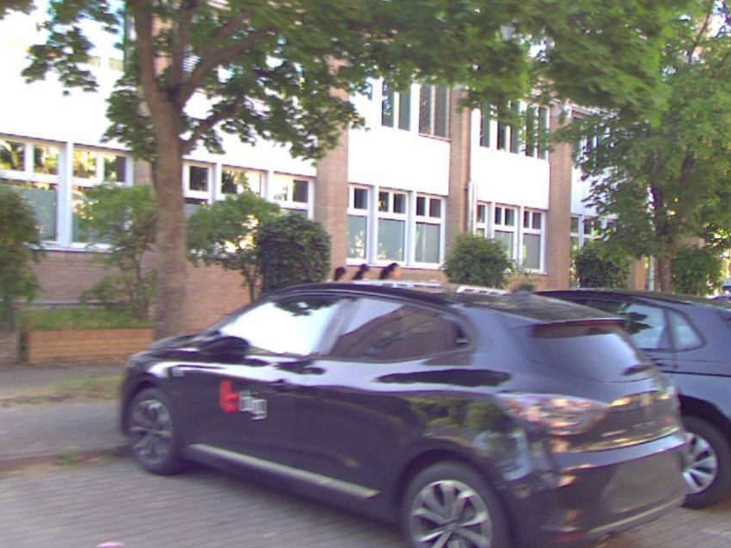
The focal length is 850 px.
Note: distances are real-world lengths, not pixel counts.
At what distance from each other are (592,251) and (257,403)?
1884 cm

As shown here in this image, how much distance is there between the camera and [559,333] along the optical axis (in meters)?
4.33

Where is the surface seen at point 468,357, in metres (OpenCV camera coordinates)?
(0.52, 0.42, 4.43)

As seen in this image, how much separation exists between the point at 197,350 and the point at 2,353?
21.5 feet

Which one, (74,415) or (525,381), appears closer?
(525,381)

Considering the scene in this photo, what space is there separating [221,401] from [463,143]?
70.9 feet

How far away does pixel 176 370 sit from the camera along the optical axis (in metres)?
5.74

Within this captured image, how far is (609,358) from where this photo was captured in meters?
4.40

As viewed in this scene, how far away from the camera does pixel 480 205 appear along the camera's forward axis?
26124mm

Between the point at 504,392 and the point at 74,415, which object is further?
the point at 74,415

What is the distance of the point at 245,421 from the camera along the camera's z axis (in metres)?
5.27

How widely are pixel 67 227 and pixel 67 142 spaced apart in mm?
1703

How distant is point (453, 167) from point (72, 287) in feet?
42.7

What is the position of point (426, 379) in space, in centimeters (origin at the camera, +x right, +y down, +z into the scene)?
(31, 52, 443)

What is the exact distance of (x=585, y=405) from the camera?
414 cm

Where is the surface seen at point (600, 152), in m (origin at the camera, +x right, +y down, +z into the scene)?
(4.75, -2.36, 18.04)

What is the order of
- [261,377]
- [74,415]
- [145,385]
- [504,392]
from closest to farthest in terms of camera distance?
[504,392], [261,377], [145,385], [74,415]

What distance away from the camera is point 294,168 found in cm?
2178

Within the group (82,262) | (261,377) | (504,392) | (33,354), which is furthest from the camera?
(82,262)

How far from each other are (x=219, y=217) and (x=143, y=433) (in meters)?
10.3

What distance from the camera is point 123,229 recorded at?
1485 centimetres

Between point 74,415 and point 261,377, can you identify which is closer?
point 261,377

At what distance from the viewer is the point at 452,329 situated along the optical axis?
4481 mm
